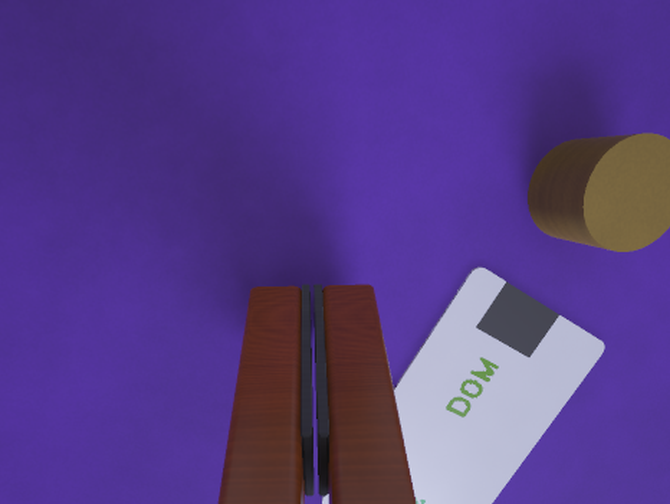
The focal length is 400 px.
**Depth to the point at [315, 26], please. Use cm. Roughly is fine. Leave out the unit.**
9

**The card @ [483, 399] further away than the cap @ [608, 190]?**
Yes

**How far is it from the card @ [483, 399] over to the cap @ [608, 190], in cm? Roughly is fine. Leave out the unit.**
7

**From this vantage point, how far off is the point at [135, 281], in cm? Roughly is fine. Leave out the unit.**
10

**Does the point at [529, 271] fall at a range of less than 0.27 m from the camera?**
Yes

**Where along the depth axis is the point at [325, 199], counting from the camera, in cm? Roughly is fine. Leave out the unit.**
10

